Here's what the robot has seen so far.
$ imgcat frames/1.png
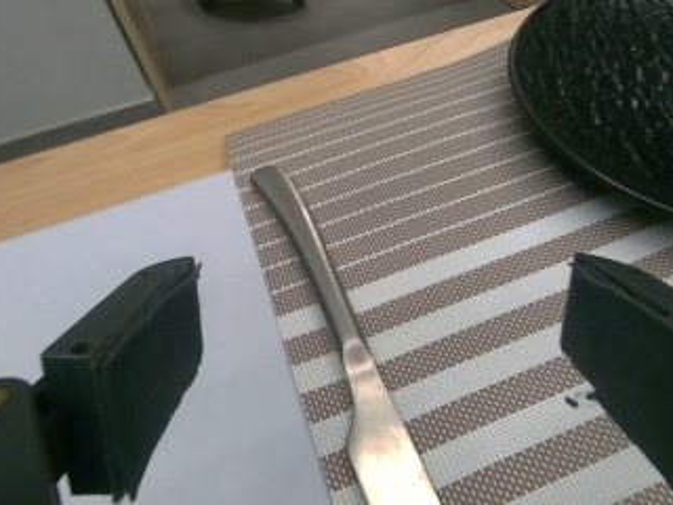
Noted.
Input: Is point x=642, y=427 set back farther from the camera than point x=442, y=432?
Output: Nope
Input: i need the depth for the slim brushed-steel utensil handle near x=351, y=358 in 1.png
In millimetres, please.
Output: 169 millimetres
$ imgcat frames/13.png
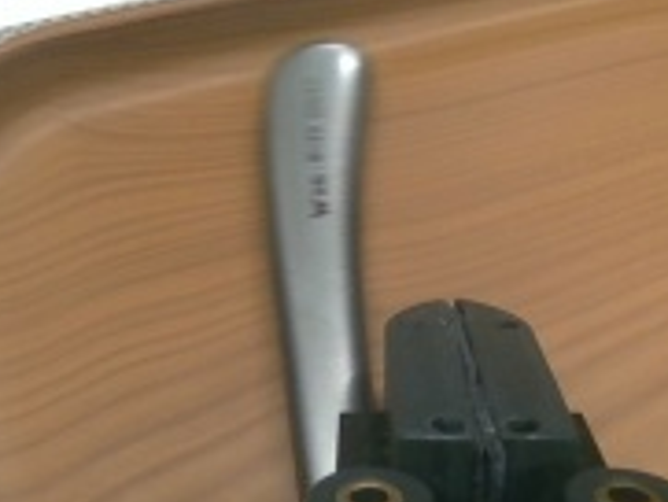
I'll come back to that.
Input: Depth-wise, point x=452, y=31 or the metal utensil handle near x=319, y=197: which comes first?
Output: The metal utensil handle near x=319, y=197
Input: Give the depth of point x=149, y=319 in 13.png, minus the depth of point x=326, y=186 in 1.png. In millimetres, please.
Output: -104 millimetres
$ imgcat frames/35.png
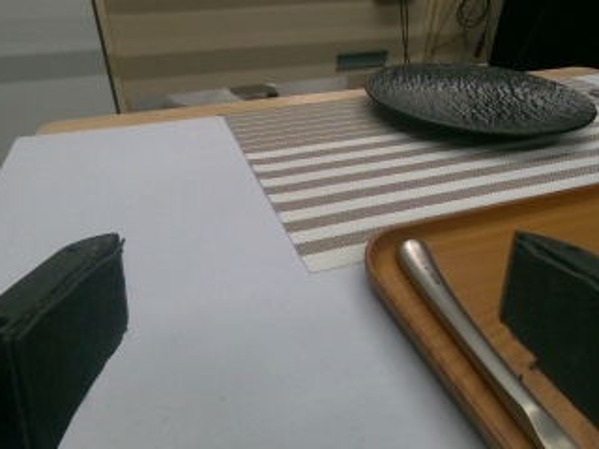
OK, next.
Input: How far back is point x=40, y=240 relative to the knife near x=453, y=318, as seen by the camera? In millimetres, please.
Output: 46 millimetres
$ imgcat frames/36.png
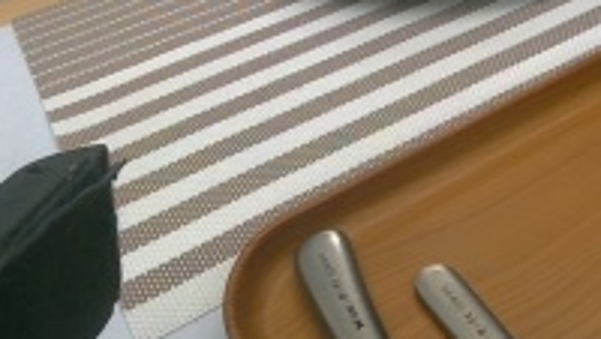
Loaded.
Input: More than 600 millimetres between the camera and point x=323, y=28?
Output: Nope
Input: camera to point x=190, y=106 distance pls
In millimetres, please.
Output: 270 millimetres
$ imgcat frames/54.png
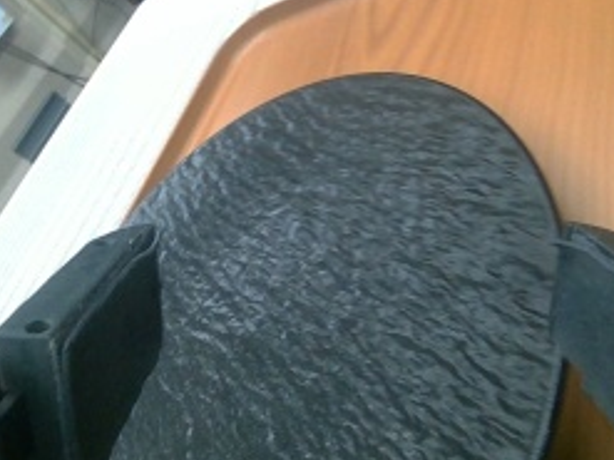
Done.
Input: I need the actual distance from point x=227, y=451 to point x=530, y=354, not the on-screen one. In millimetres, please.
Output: 94 millimetres
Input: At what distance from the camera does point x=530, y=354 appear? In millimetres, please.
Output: 114 millimetres
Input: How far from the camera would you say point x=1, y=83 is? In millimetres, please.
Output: 1413 millimetres
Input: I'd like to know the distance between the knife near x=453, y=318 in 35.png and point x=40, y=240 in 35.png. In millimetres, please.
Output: 232 millimetres
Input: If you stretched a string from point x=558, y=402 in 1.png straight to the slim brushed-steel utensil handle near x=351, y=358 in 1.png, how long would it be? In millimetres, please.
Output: 71 millimetres
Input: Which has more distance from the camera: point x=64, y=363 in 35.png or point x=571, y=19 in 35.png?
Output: Point x=571, y=19 in 35.png
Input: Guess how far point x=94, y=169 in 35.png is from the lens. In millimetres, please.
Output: 306 millimetres
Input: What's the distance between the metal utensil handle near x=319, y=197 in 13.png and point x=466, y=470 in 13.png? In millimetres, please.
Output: 62 millimetres
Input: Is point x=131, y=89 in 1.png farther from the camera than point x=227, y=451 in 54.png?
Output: Yep
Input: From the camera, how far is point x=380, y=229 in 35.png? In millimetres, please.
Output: 255 millimetres
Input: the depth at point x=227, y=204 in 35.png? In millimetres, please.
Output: 271 millimetres
